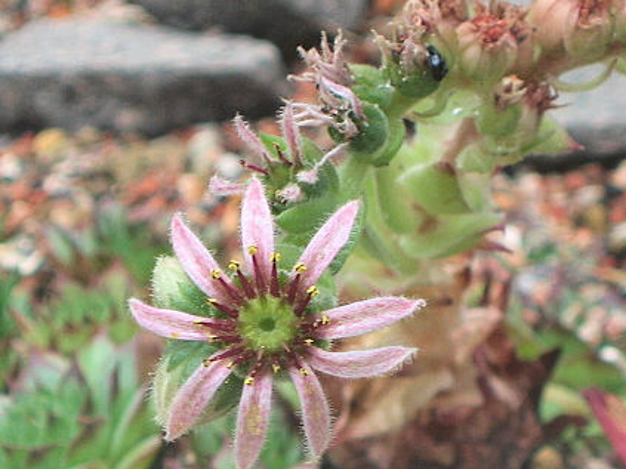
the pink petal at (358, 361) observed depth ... 116 mm
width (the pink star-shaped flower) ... 25 mm
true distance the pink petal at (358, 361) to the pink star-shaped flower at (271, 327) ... 9 mm
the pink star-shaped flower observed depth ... 120 mm
